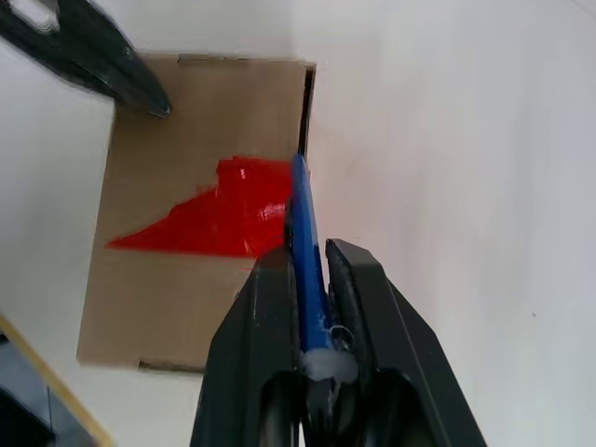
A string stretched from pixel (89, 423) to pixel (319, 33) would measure 10.3 inches.
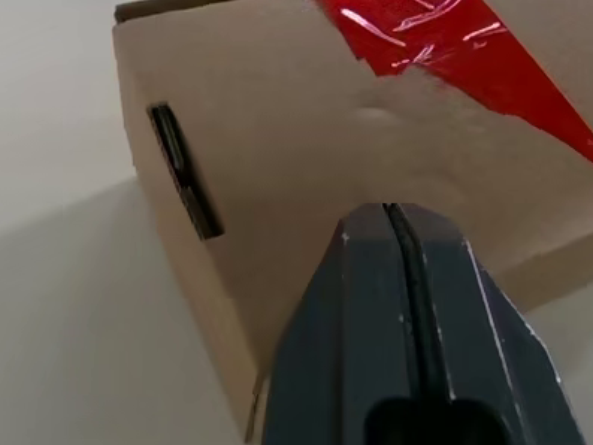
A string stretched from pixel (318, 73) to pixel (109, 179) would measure 2.9 inches.
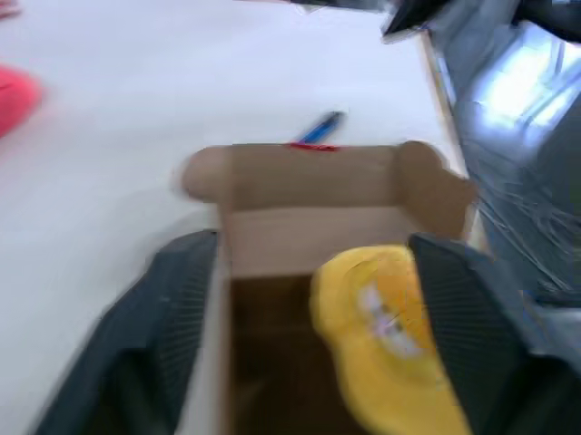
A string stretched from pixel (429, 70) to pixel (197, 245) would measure 18.2 inches.
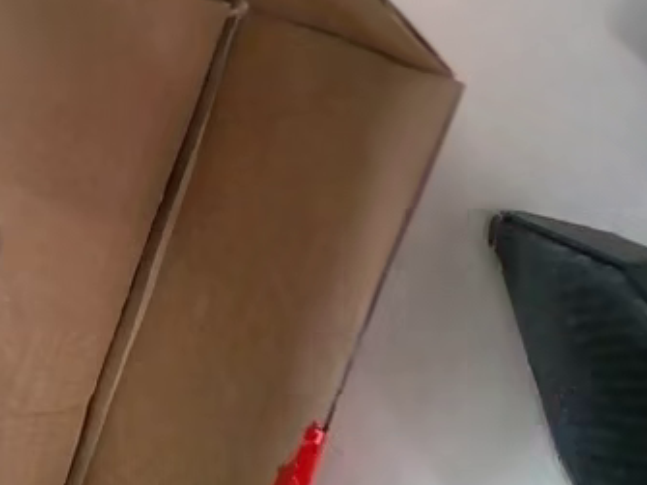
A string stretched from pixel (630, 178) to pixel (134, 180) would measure 3.0 inches.
